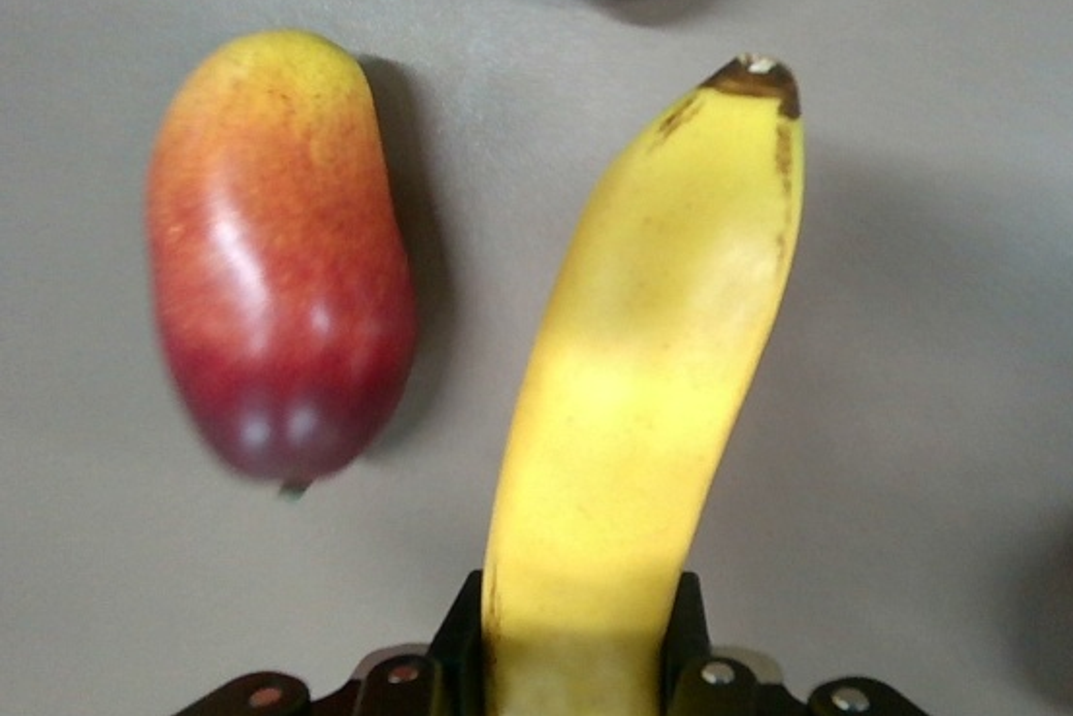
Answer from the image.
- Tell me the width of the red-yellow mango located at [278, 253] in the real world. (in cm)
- Roughly 6.2 cm
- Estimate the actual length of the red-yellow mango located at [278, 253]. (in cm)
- Roughly 11.2 cm
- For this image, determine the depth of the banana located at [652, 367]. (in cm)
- Roughly 11.2 cm
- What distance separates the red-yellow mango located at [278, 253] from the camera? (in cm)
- Roughly 18.0 cm
